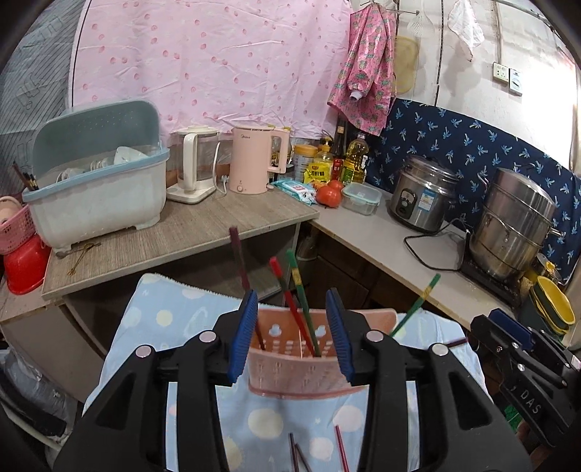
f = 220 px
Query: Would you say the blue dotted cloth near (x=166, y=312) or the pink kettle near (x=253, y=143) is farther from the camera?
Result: the pink kettle
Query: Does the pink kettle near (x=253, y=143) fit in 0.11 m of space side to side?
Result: no
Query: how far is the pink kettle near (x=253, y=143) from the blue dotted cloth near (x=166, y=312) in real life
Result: approx. 0.550 m
